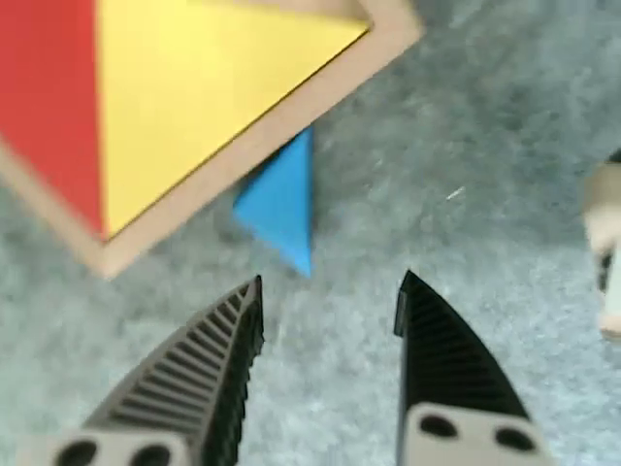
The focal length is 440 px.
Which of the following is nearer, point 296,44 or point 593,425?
point 296,44

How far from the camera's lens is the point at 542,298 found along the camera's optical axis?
0.17m

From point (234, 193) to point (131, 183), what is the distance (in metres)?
0.03

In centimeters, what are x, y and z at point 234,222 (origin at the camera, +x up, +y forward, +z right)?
(0.3, 14.9, -2.3)

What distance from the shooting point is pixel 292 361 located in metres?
0.17

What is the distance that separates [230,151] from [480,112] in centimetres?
7.7

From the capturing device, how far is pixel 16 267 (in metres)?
0.15

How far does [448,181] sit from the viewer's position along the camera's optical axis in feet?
0.47

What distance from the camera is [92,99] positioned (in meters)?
0.12

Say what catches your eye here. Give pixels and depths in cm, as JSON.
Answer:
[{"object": "blue triangle", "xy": [282, 199], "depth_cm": 13.4}]

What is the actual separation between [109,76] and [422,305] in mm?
102

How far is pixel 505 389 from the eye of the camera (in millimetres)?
83

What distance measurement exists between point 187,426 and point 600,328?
0.17m

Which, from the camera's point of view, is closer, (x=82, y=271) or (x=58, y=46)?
(x=58, y=46)

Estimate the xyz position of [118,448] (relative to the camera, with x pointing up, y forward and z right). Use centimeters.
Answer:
(-3.4, 6.9, -2.8)

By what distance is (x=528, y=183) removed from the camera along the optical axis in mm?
148

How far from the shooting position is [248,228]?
0.499 ft

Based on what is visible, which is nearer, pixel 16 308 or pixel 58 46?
pixel 58 46
